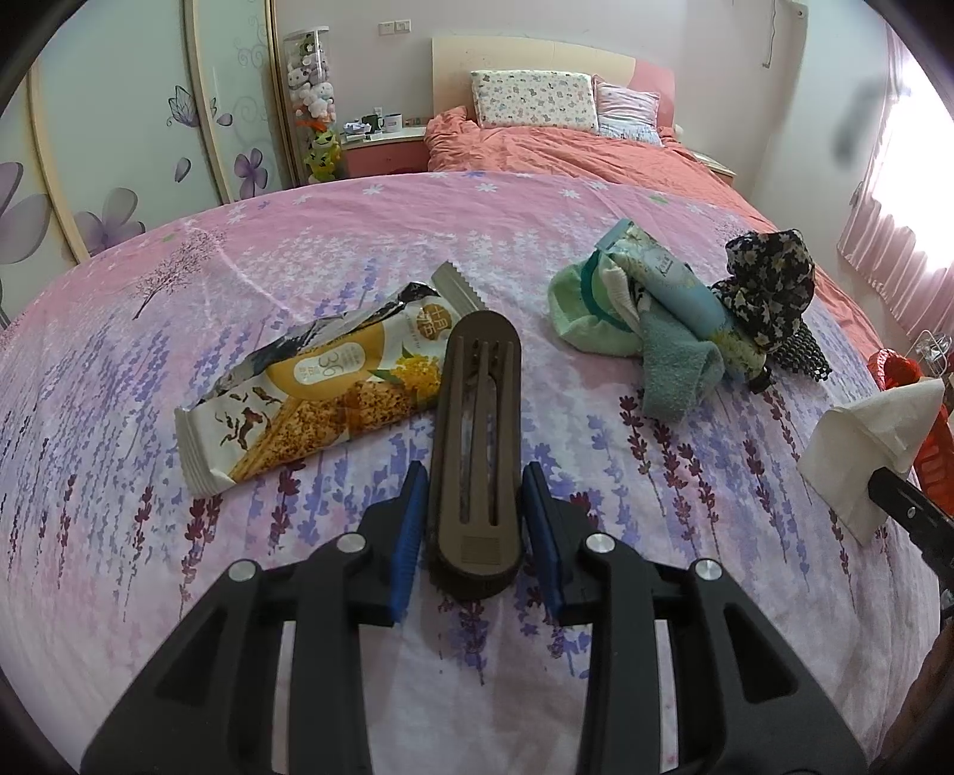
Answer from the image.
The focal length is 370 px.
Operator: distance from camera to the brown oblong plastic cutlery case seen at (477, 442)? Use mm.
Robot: Estimated at 118 millimeters.
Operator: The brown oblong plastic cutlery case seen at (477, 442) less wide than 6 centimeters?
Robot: yes
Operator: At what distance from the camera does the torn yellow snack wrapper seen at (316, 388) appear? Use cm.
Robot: Approximately 12.6 centimeters.
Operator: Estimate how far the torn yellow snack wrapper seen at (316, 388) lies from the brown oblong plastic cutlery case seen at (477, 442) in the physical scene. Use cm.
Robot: roughly 6.2 centimeters
